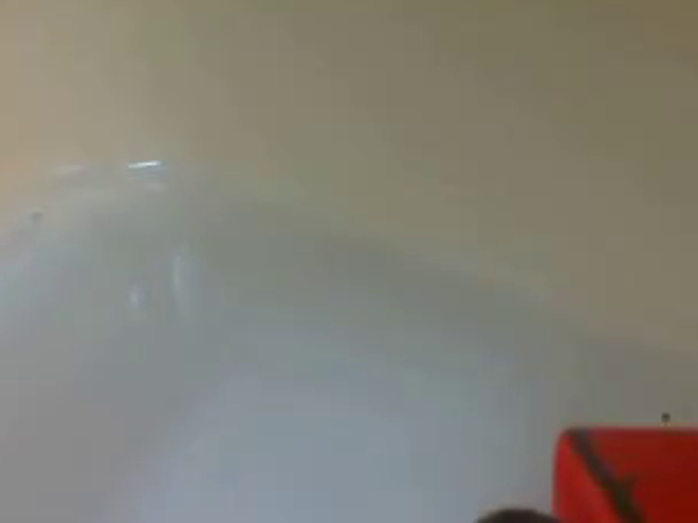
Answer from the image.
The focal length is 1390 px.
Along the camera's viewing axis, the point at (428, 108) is 33 centimetres out.
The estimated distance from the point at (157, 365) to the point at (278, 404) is 3 centimetres.
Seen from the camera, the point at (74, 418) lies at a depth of 33 centimetres.
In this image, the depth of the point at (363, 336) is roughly 35 centimetres.
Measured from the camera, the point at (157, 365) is 34 centimetres away.
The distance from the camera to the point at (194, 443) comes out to 32 centimetres.
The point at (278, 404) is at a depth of 33 centimetres.
